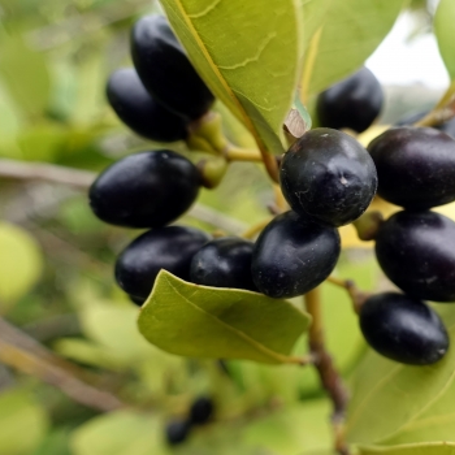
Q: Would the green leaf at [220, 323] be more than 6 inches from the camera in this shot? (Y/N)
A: N
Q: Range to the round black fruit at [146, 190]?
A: 8.4 centimetres or so.
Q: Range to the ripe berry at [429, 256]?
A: I'd say 8.2 centimetres.
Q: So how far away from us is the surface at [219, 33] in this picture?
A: Its depth is about 6.9 centimetres.
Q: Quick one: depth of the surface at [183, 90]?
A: Maybe 8.4 centimetres.
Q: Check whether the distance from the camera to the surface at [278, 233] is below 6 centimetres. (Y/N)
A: N
